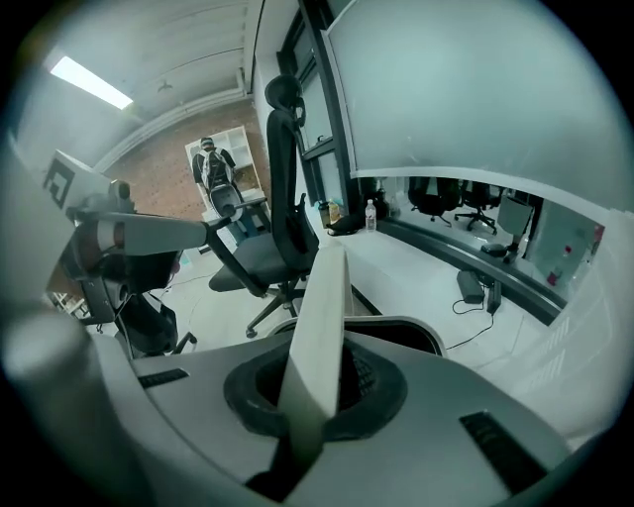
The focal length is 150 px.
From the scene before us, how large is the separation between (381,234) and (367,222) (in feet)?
0.440

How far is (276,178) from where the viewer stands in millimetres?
449

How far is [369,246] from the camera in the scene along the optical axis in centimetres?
87.8

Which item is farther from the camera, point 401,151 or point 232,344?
point 232,344

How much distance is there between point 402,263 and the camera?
680 mm

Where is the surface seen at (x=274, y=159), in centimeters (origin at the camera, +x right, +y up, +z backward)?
(-13.4, 29.1, -40.7)

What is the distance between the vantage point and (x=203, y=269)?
6.425 ft

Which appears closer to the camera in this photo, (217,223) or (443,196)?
(217,223)

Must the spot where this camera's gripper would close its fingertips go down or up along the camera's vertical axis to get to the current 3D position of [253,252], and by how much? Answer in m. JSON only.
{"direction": "up", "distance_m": 0.068}

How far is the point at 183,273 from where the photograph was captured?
1.997 meters

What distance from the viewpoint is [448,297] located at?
45.1cm

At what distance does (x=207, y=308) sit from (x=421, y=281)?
1.711 metres

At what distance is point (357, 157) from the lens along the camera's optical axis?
1006mm

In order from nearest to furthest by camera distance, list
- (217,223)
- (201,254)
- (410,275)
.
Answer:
(217,223) < (410,275) < (201,254)

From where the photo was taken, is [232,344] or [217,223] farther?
[232,344]

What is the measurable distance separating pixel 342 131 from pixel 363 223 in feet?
2.363

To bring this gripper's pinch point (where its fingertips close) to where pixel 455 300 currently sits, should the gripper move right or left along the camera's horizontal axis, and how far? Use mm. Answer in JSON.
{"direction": "right", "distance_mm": 511}

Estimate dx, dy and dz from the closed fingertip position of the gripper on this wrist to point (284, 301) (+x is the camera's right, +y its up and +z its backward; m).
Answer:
(-0.222, -0.264, -0.868)

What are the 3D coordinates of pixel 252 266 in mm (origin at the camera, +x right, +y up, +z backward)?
(-314, -58, -672)

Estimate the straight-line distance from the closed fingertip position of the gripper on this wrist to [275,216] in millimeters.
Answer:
485

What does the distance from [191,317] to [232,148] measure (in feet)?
8.364

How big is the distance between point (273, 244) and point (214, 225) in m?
0.429

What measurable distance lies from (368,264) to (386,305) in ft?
0.772

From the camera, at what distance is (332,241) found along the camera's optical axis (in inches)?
42.44

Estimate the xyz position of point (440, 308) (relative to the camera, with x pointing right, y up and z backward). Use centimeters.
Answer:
(43.0, -19.1, -42.9)

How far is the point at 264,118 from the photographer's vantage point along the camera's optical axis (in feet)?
5.413

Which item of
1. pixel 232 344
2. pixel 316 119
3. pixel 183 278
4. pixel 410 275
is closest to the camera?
pixel 410 275
